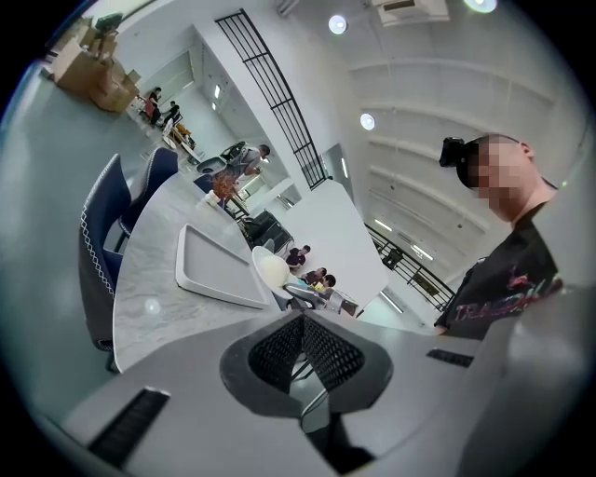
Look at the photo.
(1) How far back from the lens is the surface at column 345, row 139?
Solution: 4.57m
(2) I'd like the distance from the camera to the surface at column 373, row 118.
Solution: 3.07m
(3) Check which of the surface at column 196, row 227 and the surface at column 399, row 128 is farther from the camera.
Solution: the surface at column 399, row 128
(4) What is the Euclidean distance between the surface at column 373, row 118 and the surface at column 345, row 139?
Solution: 1.58m
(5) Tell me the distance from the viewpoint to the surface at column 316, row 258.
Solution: 3.48m
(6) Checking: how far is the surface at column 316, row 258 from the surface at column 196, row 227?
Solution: 3.12m
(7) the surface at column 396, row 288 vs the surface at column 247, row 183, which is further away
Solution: the surface at column 247, row 183
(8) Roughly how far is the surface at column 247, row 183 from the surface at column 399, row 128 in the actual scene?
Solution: 6.83m
